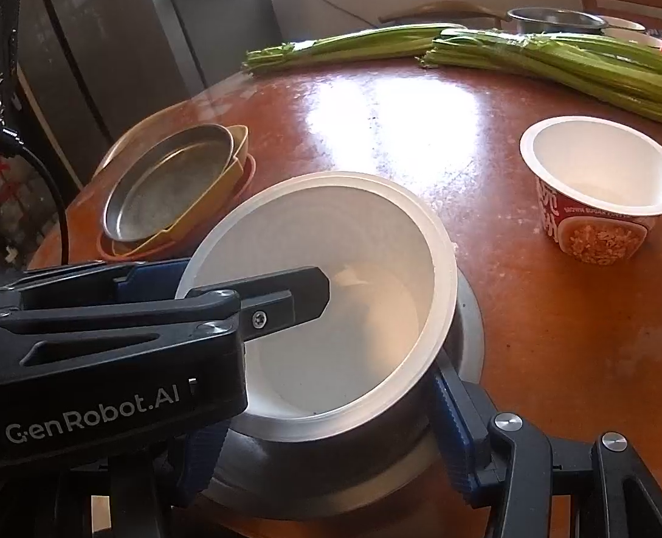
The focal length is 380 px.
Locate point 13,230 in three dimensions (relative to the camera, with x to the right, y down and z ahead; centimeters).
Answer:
(-146.3, -15.2, 125.7)

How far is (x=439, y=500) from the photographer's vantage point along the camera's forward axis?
12.6 centimetres

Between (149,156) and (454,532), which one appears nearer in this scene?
(454,532)

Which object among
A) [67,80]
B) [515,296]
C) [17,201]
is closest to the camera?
[515,296]

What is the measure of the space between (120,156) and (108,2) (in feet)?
2.222

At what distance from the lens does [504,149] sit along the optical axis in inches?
11.06

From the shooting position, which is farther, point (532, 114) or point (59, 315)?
point (532, 114)

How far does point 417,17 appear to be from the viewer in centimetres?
110.3

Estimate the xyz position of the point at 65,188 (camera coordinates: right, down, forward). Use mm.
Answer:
(-1313, -376, 1482)

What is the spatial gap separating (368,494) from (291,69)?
2.167 ft

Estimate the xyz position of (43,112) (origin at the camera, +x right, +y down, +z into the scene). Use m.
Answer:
(-1.249, -0.656, 1.160)

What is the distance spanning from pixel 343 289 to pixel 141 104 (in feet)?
3.741

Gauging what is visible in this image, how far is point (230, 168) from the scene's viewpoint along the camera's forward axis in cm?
24.9

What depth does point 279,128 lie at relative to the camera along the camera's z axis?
1.364ft

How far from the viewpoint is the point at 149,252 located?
0.247 m

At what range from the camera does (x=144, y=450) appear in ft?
0.221

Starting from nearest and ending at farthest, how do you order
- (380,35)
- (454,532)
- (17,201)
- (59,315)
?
1. (59,315)
2. (454,532)
3. (380,35)
4. (17,201)

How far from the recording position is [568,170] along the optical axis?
0.215 meters

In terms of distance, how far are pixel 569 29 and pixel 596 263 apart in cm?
40.2

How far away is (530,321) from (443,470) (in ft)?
0.285

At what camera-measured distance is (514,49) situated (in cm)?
36.0

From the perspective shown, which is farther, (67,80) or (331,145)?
(67,80)

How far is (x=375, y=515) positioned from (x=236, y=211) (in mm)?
141
